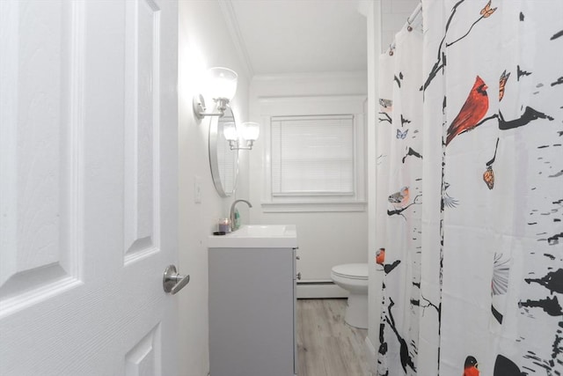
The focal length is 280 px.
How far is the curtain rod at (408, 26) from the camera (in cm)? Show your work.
Edge pixels: (421, 5), (389, 55)
True size ≈ 26.9 cm
Size in pixels = sqrt((421 - 389)^2 + (55 - 5)^2) = 59 px
Distance from the camera = focal length * true size / size in pixels = 280 * 26.9 / 59 = 127.7 cm
